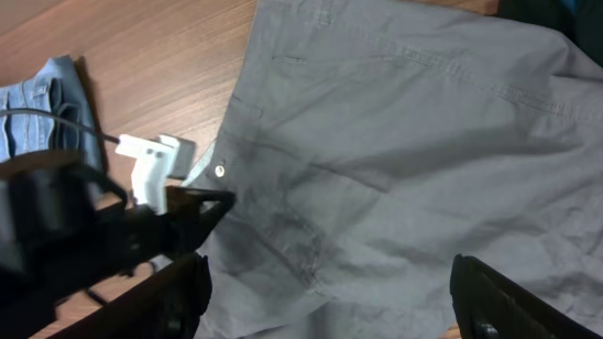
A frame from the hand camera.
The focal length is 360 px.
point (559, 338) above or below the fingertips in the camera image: below
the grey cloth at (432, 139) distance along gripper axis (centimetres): 27
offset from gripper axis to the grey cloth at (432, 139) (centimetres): 11 right; 9 down
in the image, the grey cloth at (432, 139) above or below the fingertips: above
